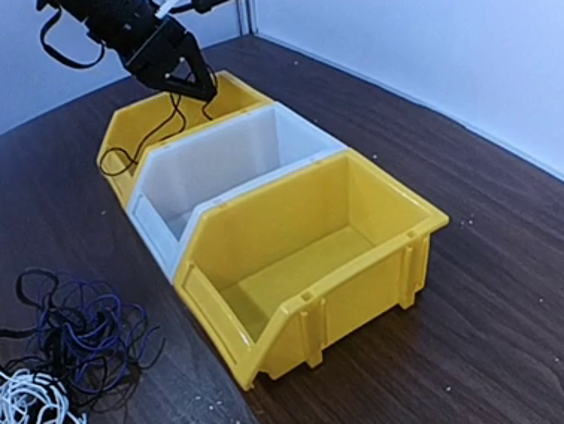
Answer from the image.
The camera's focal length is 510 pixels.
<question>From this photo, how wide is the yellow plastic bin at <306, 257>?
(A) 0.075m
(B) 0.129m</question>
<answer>(B) 0.129m</answer>
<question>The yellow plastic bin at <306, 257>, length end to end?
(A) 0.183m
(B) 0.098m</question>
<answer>(A) 0.183m</answer>
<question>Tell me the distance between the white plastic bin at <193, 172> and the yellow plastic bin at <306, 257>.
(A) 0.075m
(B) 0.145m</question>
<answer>(B) 0.145m</answer>
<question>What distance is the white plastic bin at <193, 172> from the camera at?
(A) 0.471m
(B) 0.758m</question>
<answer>(A) 0.471m</answer>
